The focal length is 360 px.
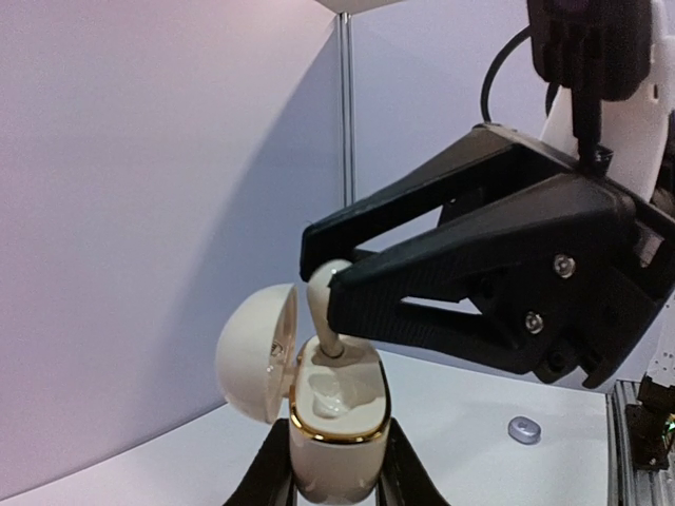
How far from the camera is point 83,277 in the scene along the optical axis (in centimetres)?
43.8

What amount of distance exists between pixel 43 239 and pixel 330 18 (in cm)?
87.3

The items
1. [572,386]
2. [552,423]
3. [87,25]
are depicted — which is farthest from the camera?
[572,386]

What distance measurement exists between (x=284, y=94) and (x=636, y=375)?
1051mm

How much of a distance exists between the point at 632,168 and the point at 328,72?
908 mm

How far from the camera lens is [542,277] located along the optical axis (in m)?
0.089

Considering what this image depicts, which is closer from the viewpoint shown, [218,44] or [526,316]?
[526,316]

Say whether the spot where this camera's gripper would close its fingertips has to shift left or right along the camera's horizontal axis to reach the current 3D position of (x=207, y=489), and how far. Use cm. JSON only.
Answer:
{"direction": "left", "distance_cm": 18.9}

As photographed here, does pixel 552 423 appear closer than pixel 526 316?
No

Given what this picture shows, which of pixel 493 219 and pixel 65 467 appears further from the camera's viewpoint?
pixel 65 467

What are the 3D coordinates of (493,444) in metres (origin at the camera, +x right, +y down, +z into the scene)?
(0.270, 0.335, 0.508)

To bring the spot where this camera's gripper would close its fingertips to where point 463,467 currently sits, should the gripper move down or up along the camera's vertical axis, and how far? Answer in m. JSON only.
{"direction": "down", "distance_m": 0.290}

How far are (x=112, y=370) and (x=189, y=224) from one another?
0.283 m

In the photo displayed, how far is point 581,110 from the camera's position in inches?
3.29

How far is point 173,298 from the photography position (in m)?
0.571

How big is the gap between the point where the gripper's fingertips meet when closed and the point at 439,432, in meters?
0.572

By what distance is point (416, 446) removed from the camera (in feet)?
1.739

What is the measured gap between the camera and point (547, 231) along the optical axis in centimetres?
7.4

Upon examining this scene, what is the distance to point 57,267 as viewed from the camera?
403 mm

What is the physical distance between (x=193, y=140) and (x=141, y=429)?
1.709ft

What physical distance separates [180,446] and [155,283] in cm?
28.7

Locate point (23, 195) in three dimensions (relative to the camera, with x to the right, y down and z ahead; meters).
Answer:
(-0.419, -0.071, 0.354)

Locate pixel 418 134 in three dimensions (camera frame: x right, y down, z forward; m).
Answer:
(0.205, -0.279, 0.838)

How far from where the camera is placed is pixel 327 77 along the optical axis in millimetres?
870

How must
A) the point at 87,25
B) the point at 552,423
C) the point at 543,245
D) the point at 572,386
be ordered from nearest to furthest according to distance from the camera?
the point at 543,245, the point at 87,25, the point at 552,423, the point at 572,386

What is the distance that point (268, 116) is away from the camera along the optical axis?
0.721m

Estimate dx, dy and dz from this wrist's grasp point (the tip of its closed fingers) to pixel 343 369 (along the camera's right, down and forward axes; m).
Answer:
(0.002, -0.024, -0.011)
